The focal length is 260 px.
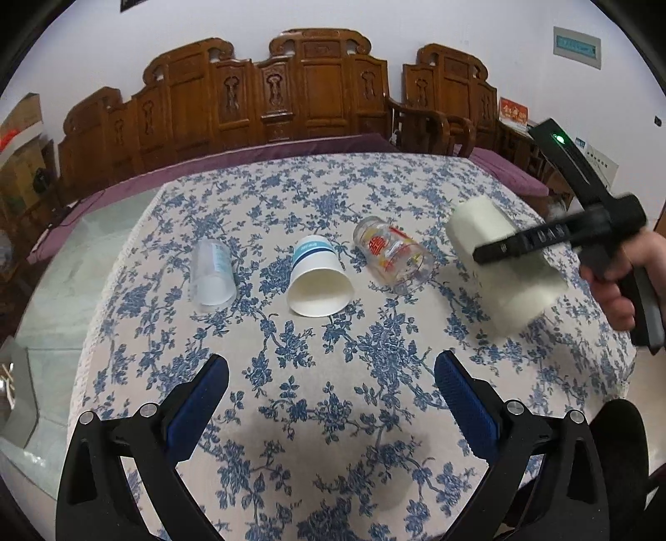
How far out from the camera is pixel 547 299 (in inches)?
6.34

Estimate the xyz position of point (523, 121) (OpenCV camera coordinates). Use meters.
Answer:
(1.351, -1.144, 1.156)

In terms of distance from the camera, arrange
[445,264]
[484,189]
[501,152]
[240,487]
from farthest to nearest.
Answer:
[501,152] → [484,189] → [445,264] → [240,487]

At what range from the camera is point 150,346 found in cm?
25.5

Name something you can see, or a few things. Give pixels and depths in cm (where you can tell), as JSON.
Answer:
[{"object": "tilted pale cup", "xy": [504, 266], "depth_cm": 19.4}, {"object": "clear cup", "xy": [211, 273]}, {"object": "tablecloth", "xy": [333, 416], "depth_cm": 21.7}]

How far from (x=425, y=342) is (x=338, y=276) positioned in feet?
0.406

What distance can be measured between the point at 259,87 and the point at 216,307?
1.235 metres

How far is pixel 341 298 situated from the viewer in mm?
286

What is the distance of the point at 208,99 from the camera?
94.2 centimetres

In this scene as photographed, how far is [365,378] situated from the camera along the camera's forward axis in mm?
242

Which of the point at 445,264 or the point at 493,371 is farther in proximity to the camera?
the point at 445,264

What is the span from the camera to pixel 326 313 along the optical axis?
0.963 ft

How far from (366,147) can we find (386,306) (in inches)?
39.20

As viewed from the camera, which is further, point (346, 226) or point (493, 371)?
point (346, 226)

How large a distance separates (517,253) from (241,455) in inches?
11.66

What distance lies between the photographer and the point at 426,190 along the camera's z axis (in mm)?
527

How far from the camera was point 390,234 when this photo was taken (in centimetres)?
30.8

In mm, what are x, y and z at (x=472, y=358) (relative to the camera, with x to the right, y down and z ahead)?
(161, 87, 253)
